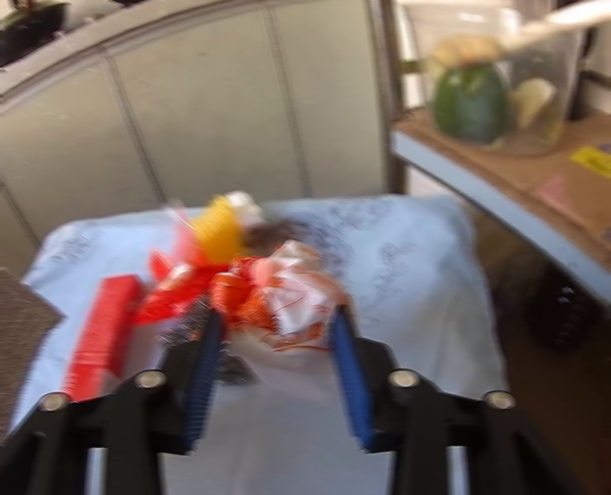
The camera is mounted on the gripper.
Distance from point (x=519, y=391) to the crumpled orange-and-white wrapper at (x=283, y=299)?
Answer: 24.2 inches.
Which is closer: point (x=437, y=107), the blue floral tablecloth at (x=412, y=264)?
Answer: The blue floral tablecloth at (x=412, y=264).
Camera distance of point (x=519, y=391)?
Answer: 19.5 inches.
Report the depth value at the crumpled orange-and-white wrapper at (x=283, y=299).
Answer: 4.7 inches.
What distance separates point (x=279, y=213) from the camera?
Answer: 13.0 inches.
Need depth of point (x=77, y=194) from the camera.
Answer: 27.7 inches.
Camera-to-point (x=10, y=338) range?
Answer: 4.7 inches.
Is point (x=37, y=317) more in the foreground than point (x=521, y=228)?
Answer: Yep.
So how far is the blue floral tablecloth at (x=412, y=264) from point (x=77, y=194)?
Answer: 31.9 inches.
